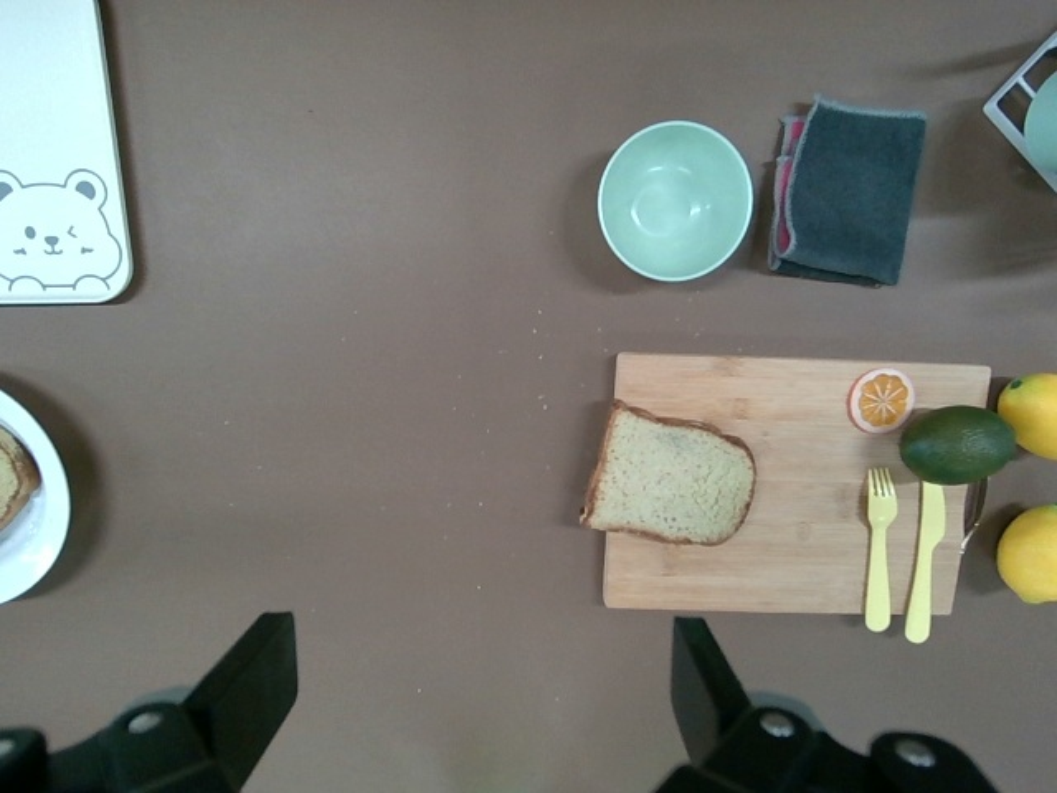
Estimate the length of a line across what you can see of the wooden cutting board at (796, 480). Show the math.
Real size ≈ 23.9 cm
Endpoints: (792, 612), (800, 359)
Apparent size = √((800 - 792)² + (612 - 359)²) = 253 px
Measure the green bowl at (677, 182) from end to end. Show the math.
Real size ≈ 12.1 cm
Endpoints: (675, 121), (675, 280)
Apparent size = 280 - 121 = 159 px
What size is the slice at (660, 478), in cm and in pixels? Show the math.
Real size ≈ 13.9 cm
Endpoints: (598, 462), (750, 502)
Apparent size = √((750 - 598)² + (502 - 462)²) = 157 px
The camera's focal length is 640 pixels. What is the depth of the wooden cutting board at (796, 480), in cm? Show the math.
Distance from the camera = focal length × real size / apparent size = 640 × 23.9 / 253 = 60.5 cm
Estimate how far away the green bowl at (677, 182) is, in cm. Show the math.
Distance from the camera = focal length × real size / apparent size = 640 × 12.1 / 159 = 48.7 cm
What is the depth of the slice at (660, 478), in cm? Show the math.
Distance from the camera = focal length × real size / apparent size = 640 × 13.9 / 157 = 56.7 cm
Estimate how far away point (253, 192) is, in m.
0.545
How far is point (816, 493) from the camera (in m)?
0.578
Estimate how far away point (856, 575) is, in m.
0.591
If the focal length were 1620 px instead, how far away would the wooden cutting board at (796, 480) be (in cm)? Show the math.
Distance from the camera = focal length × real size / apparent size = 1620 × 23.9 / 253 = 153.0 cm
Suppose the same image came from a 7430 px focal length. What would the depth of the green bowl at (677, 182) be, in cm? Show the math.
Distance from the camera = focal length × real size / apparent size = 7430 × 12.1 / 159 = 565.4 cm
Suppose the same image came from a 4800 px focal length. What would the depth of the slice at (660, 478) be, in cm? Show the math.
Distance from the camera = focal length × real size / apparent size = 4800 × 13.9 / 157 = 425.0 cm
